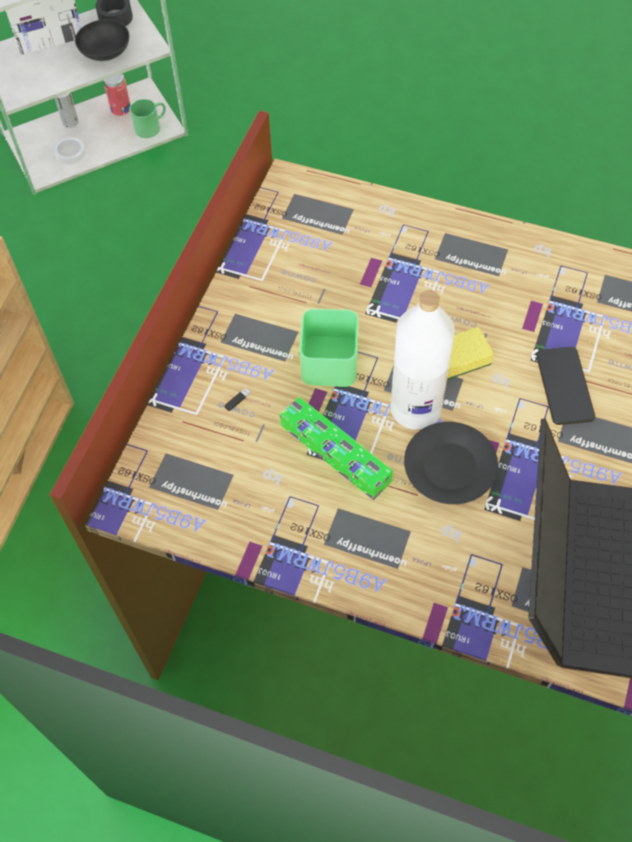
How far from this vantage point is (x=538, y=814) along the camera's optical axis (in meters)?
2.259

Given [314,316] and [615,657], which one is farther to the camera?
[314,316]

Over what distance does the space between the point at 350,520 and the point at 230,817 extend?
24.50 inches

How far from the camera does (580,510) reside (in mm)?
1656

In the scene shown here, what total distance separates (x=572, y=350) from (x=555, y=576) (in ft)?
1.552

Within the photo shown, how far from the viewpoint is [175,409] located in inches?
70.22

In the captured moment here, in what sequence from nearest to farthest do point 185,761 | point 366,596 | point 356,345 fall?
point 185,761 → point 366,596 → point 356,345

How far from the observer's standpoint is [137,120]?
324.2cm

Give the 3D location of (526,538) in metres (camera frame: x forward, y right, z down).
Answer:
(1.647, 0.337, 0.189)

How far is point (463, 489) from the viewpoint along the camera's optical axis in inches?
66.38

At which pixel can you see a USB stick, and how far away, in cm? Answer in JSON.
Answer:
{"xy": [237, 400], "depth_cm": 178.1}

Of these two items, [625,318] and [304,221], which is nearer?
[625,318]

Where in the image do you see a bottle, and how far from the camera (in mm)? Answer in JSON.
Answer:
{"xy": [421, 363], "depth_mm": 1577}

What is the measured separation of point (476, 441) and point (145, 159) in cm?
195.7

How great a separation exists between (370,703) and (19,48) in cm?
211.7

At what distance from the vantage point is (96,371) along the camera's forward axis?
9.420 feet

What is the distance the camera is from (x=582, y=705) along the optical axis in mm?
2376

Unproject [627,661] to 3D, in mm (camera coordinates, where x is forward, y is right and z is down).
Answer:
(1531, 464, 359)

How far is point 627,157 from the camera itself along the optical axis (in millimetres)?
3236
